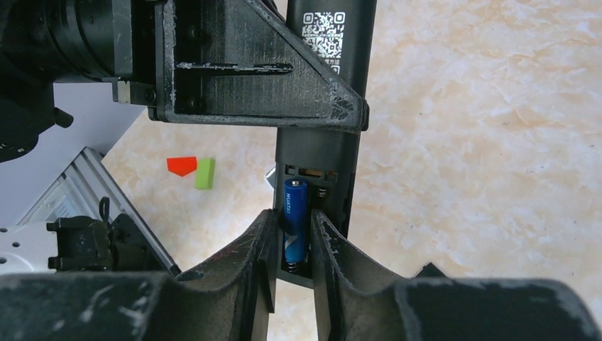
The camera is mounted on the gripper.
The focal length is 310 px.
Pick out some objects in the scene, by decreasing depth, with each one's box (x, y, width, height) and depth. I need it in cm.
red block: [167, 157, 30, 20]; 50.9 cm
green block: [195, 158, 20, 32]; 50.0 cm
black plastic part: [416, 263, 31, 15]; 35.3 cm
black plastic part: [274, 0, 102, 286]; 13.6 cm
black plastic part: [149, 0, 218, 134]; 13.3 cm

